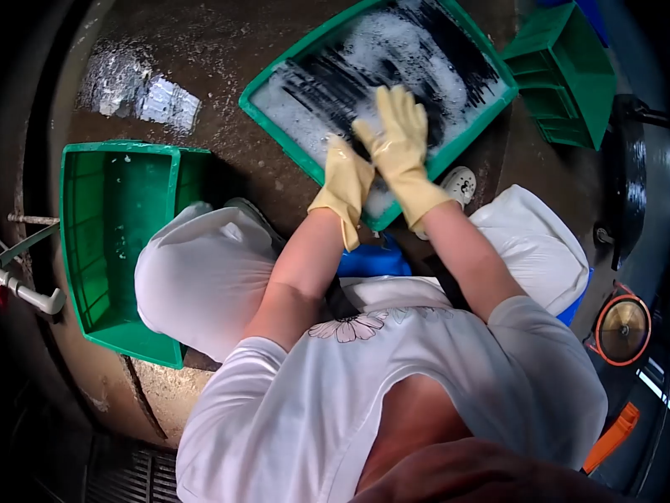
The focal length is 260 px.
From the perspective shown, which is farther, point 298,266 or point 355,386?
point 298,266

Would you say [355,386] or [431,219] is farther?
[431,219]

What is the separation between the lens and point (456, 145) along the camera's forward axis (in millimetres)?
457

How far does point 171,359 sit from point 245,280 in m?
0.423

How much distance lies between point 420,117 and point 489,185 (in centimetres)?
40.8

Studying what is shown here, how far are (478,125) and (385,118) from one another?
226 mm

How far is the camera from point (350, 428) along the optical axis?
156mm

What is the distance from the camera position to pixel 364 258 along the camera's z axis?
21.33 inches

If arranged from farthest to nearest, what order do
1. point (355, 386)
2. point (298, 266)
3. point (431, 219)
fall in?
point (431, 219)
point (298, 266)
point (355, 386)

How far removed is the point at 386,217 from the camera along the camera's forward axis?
18.78 inches

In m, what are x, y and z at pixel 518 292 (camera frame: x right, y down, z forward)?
(0.247, 0.054, 0.281)

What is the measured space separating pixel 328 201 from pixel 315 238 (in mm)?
58

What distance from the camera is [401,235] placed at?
697 millimetres

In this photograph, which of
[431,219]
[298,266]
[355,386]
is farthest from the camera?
[431,219]

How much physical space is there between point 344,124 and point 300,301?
30.2cm

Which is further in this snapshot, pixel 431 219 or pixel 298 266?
pixel 431 219

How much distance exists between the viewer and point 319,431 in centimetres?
15.0

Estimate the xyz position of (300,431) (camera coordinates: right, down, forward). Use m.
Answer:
(-0.026, 0.126, 0.148)

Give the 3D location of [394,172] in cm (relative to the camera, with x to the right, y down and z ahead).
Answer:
(9.8, -13.3, 41.1)

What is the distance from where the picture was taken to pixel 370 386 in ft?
0.622

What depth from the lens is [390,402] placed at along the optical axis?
0.192 m

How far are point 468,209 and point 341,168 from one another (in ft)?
1.719

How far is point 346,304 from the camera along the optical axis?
0.327 metres
